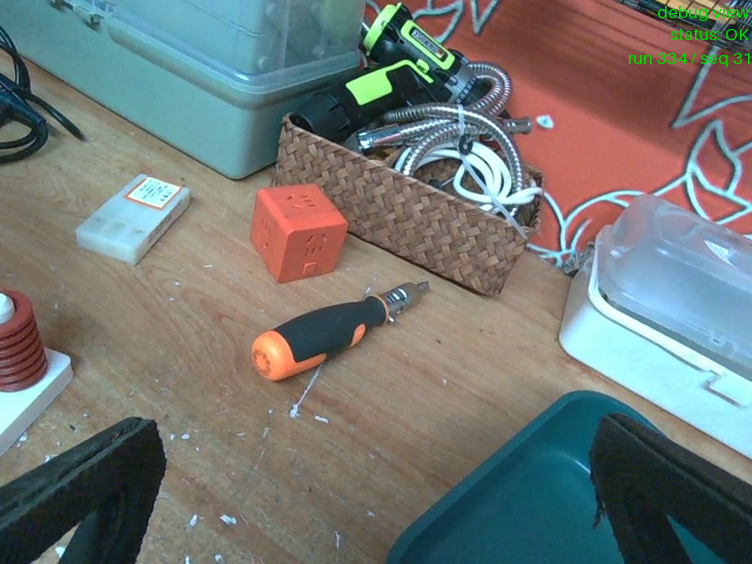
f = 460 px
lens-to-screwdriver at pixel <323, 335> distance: 321 mm
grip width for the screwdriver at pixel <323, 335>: 33 mm
